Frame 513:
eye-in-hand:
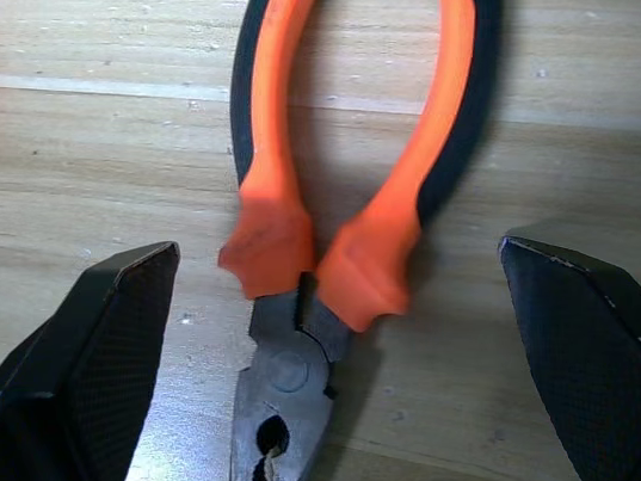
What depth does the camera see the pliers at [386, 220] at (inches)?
3.9 inches.

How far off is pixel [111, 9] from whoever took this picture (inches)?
5.2 inches.

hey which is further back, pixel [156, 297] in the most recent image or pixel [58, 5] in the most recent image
Pixel [58, 5] in the most recent image.

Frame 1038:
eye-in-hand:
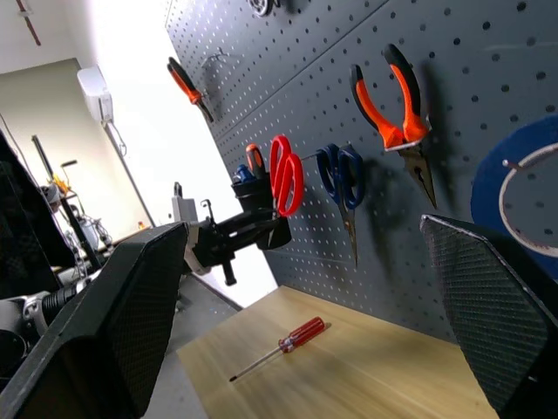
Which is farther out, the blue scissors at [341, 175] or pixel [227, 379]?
Pixel [227, 379].

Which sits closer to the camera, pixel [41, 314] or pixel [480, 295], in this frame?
Pixel [480, 295].

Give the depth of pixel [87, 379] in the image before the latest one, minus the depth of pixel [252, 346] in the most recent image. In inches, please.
-23.0 inches.

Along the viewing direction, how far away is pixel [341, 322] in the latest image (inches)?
22.9 inches.

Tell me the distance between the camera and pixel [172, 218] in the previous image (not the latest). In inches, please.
4.8 inches.

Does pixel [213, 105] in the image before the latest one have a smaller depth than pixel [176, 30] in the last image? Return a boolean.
True

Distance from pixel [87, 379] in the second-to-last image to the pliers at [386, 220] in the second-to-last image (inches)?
2.5 inches.

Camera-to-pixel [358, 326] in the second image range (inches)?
21.5 inches.

